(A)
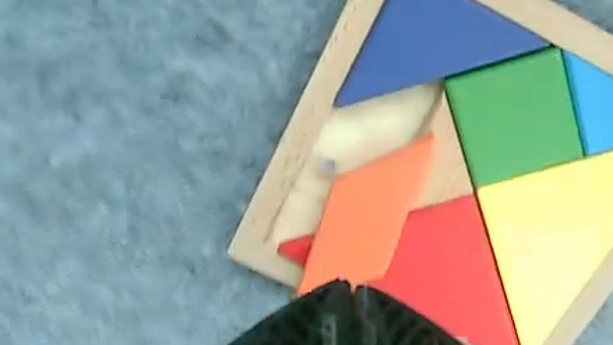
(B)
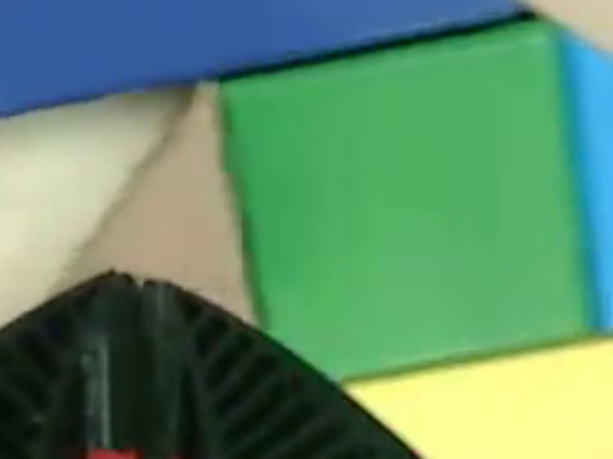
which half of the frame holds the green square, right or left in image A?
right

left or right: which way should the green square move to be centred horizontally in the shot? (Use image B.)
left

